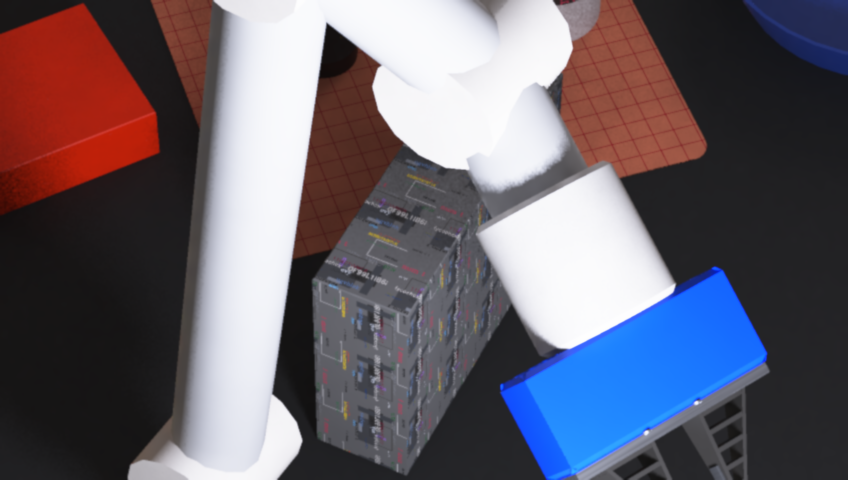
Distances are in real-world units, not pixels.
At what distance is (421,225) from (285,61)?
425 mm

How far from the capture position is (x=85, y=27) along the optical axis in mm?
2017

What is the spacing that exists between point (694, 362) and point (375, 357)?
1.182 ft

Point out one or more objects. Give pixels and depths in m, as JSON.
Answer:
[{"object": "box", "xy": [404, 309], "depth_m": 1.708}]

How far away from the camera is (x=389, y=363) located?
1.748 metres

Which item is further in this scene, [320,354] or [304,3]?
[320,354]

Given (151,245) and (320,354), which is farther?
(151,245)

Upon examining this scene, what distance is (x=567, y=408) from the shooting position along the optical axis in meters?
1.388

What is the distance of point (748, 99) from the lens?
2.036 metres

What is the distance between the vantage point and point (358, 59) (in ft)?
6.744

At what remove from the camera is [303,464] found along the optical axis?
183.5 centimetres

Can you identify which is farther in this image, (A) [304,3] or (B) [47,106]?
(B) [47,106]

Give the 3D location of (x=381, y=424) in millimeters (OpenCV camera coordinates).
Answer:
(-26, 113, 1800)

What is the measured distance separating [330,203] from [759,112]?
30.7cm

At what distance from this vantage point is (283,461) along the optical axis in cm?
166.1

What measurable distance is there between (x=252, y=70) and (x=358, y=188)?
0.644 m

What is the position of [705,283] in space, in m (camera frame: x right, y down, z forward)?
(0.139, 0.021, 1.444)

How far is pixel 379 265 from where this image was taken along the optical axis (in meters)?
1.729
